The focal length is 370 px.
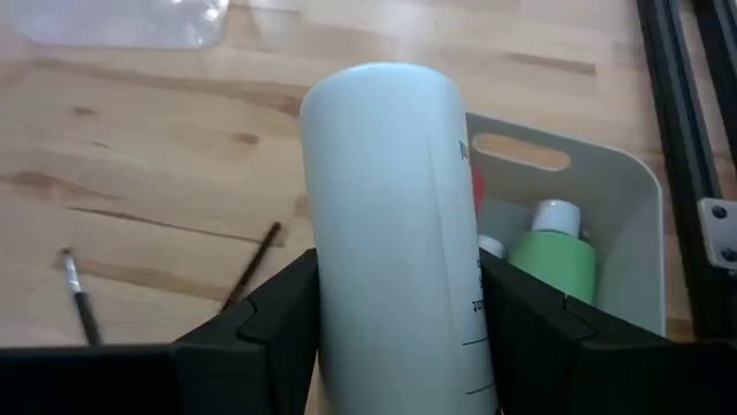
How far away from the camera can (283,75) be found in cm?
33.7

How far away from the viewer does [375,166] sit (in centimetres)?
8.5

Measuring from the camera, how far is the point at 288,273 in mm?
88

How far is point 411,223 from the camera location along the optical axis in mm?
84

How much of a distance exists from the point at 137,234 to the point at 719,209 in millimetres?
414

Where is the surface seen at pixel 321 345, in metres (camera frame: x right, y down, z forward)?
(-0.011, 0.033, 0.091)

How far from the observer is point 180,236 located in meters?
0.28

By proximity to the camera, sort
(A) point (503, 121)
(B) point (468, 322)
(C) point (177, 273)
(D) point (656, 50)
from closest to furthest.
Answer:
(B) point (468, 322) < (A) point (503, 121) < (C) point (177, 273) < (D) point (656, 50)

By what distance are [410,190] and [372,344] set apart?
0.04 meters

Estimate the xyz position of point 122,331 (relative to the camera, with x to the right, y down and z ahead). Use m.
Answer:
(-0.167, 0.083, 0.252)

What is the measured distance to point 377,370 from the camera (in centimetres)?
8.0

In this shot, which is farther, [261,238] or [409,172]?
[261,238]

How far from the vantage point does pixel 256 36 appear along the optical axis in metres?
0.35

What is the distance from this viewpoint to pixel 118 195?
0.29 m

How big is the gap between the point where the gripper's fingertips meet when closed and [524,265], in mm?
147

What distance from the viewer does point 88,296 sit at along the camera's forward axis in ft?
0.85

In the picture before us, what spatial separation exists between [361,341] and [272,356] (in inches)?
0.95

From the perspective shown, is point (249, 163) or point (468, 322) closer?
point (468, 322)

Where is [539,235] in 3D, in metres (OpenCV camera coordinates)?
(0.106, 0.017, 0.233)

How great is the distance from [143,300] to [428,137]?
0.843ft

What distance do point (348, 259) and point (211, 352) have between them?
44 mm

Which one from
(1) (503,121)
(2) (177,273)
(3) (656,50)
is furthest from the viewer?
(3) (656,50)

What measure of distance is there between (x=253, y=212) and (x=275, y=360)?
0.23m

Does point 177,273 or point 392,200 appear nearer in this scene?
point 392,200

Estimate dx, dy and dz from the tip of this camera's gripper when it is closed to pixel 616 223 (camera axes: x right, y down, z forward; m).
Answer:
(0.133, -0.010, 0.107)

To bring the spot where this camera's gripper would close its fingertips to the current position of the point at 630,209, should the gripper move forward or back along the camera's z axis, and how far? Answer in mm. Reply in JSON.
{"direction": "forward", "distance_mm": 95}

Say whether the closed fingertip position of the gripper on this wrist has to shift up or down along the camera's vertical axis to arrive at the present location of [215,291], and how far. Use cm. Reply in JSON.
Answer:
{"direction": "down", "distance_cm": 3.9}
